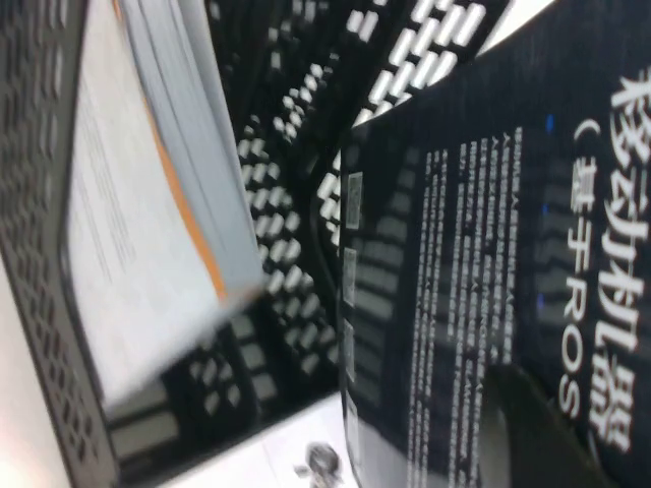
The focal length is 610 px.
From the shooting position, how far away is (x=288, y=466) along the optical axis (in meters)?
0.42

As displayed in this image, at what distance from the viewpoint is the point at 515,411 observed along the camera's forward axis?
91 mm

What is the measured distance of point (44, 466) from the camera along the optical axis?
39.9 cm

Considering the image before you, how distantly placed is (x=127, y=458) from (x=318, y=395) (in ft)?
0.47

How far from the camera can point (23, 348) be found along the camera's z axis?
42.4 centimetres

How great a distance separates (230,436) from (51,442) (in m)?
0.12

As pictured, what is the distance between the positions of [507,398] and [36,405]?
39.3cm

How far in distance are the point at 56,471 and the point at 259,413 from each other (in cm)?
13.5

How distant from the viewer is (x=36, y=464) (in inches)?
15.65

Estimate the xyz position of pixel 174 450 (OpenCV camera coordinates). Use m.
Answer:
(-0.092, 0.125, 0.387)

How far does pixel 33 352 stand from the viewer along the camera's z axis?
414 mm

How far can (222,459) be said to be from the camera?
402 millimetres

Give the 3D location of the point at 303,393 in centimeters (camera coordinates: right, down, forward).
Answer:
(-1.3, 10.4, 45.0)

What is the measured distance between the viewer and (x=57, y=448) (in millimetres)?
412

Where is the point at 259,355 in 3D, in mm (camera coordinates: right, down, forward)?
(-44, 75, 442)

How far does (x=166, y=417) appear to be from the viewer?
39.3 cm

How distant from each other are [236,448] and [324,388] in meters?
0.08
